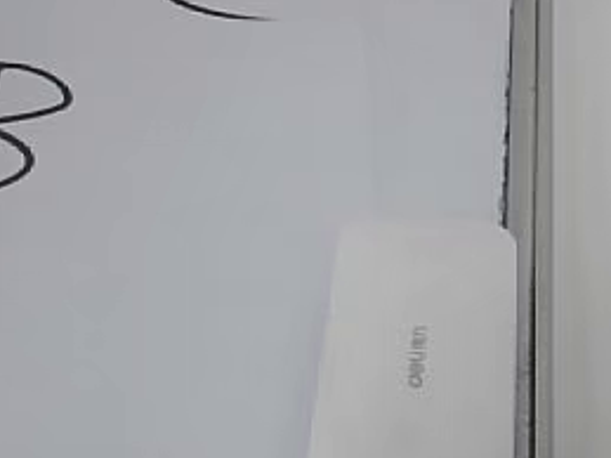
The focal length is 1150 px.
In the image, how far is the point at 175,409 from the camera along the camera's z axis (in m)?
0.388

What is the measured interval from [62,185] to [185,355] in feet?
0.319

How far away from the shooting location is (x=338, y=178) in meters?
0.451

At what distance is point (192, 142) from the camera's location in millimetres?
470

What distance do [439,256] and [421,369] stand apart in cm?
4.8

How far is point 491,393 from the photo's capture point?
14.21 inches

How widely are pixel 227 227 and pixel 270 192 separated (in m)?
0.023

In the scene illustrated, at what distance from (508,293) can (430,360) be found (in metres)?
0.036

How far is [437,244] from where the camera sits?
40.4 centimetres

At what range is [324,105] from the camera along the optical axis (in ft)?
1.567

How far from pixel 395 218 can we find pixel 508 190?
0.045 meters

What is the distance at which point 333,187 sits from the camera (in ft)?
1.467

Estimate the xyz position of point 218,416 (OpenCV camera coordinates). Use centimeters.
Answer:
(-2.9, 6.2, 38.4)

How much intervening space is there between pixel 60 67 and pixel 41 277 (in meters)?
0.112

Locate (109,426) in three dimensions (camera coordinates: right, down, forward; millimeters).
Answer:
(-64, 65, 385)

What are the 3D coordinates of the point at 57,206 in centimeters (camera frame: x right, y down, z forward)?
(-9.2, -0.8, 45.2)

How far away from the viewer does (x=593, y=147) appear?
459 millimetres

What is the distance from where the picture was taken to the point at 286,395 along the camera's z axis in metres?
0.387
